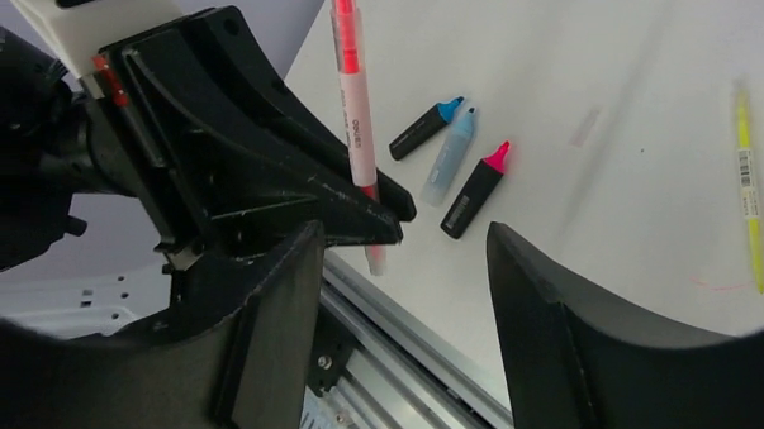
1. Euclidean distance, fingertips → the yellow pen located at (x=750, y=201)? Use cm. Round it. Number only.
27
